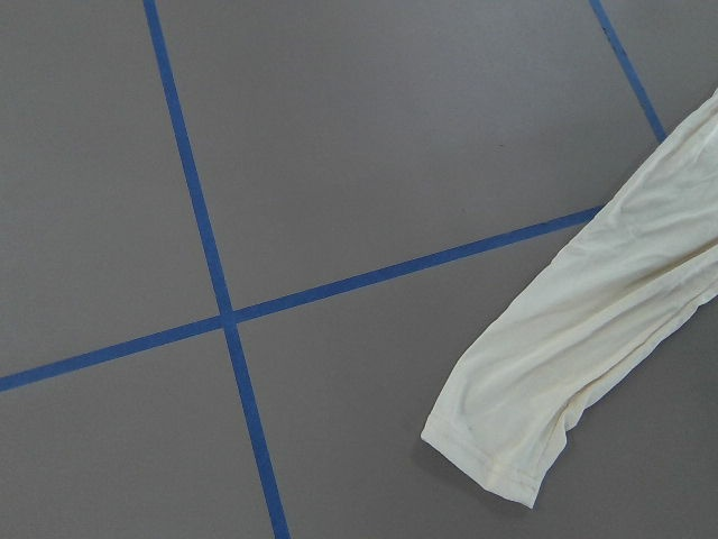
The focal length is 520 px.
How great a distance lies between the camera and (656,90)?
47.1cm

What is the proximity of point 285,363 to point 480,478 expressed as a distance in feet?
0.532

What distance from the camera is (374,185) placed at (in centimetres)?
42.9

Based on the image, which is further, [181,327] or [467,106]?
[467,106]

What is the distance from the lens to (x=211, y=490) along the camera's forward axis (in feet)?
1.187

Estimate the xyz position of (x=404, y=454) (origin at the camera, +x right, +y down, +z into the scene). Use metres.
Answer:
(0.032, 0.131, 0.377)

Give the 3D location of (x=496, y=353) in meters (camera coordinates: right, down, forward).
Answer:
(0.104, 0.061, 0.395)

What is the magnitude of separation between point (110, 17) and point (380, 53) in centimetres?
23.8

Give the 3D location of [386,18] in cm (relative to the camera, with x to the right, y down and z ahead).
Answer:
(2.4, -23.0, 47.2)

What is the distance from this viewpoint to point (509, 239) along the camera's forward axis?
425 mm

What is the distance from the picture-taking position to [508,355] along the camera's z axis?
1.296ft

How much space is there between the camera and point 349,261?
411 millimetres

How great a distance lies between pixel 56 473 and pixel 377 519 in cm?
22.4

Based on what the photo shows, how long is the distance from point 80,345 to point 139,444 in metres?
0.085

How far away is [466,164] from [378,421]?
221mm

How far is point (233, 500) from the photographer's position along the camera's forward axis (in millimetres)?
361

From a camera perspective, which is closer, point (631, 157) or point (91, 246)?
point (91, 246)

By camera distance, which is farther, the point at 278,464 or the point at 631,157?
the point at 631,157

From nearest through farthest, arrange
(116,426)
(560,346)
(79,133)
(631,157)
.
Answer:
(116,426), (560,346), (79,133), (631,157)

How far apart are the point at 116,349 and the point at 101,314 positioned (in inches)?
1.14

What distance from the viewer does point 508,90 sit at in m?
0.461

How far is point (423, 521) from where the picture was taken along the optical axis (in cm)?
36.6

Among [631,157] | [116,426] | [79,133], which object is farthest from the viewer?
[631,157]
